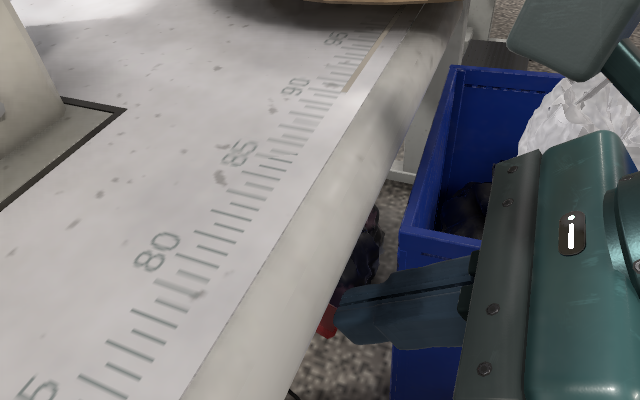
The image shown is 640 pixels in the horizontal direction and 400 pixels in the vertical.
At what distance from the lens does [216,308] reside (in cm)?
11.9

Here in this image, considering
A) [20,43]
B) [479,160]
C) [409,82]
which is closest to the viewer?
[20,43]

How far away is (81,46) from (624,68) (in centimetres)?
26.2

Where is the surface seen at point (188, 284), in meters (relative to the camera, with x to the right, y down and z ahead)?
(-0.037, 0.024, 0.125)

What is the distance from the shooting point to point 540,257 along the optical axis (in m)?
0.14

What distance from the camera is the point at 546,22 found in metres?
0.11

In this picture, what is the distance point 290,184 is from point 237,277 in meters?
0.04

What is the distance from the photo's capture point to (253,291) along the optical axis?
123 millimetres

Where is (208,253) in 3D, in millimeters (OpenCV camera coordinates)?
(-34, 16, 133)

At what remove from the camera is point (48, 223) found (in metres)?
0.15

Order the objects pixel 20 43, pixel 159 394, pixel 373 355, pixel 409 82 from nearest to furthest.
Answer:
pixel 159 394, pixel 20 43, pixel 409 82, pixel 373 355

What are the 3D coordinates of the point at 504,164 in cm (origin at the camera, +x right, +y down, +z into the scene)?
(8.1, -1.6, 19.2)

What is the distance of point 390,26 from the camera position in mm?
235

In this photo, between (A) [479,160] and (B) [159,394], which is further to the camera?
(A) [479,160]

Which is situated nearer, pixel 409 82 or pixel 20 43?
pixel 20 43

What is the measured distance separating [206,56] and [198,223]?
121mm

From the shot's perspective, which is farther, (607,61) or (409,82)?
(409,82)

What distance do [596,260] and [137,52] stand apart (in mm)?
234

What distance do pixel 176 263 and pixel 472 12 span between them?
179.2 centimetres

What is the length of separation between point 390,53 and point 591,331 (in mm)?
150

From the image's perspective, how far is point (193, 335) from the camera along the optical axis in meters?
0.11

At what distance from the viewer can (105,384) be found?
0.11 meters

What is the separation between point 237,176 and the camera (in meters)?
0.16
